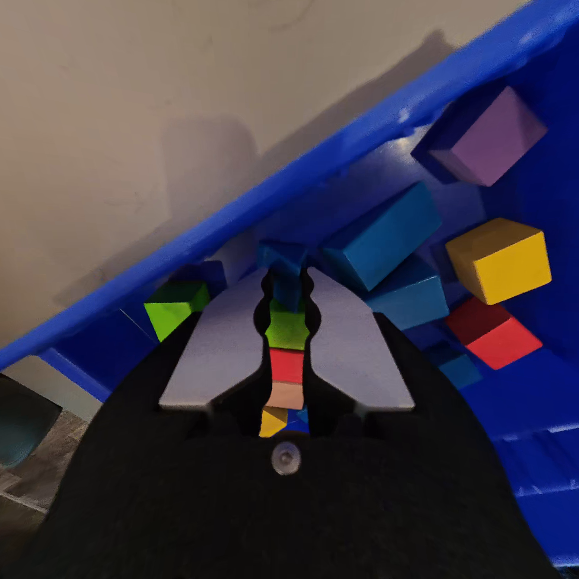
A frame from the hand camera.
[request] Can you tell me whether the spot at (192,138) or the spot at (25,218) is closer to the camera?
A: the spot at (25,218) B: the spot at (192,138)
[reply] B
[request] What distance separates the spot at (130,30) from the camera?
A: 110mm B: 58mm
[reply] A
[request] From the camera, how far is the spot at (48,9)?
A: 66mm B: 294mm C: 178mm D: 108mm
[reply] D
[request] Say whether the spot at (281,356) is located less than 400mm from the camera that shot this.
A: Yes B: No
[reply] A
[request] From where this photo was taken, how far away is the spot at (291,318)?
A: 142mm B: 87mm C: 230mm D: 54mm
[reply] A
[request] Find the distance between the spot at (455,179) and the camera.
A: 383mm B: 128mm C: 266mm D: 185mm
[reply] B
